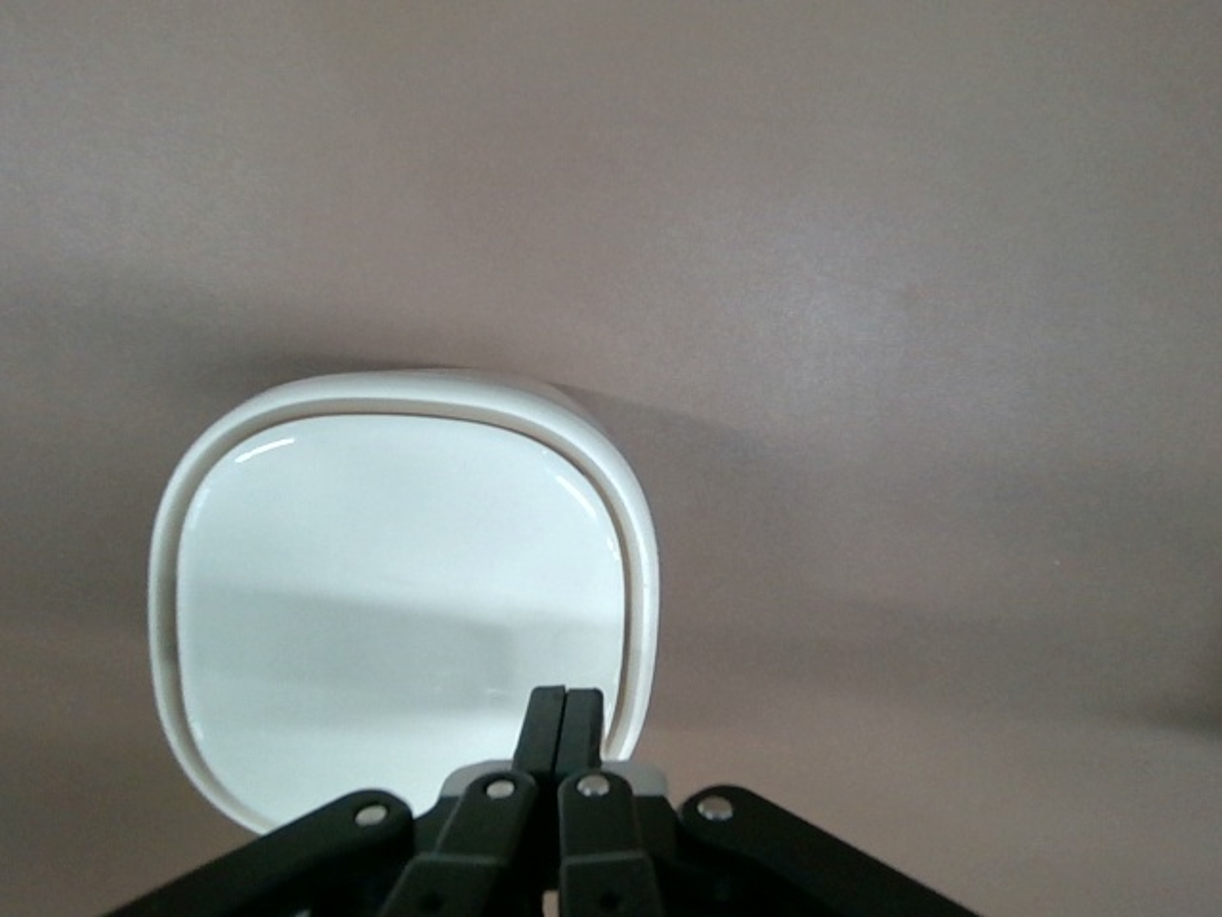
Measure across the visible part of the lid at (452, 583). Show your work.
Real span ≈ 13.1 cm
Endpoints: (150, 621), (654, 559)
Span in pixels = sqrt((654 - 150)^2 + (621 - 559)^2) = 508 px
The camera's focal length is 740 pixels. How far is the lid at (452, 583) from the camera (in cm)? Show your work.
Depth = focal length * real span / span in pixels = 740 * 13.1 / 508 = 19.1 cm
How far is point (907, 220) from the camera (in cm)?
30.4
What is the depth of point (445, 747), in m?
0.197
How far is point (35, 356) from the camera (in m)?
0.296
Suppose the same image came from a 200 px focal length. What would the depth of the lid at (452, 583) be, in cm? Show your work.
Depth = focal length * real span / span in pixels = 200 * 13.1 / 508 = 5.2 cm
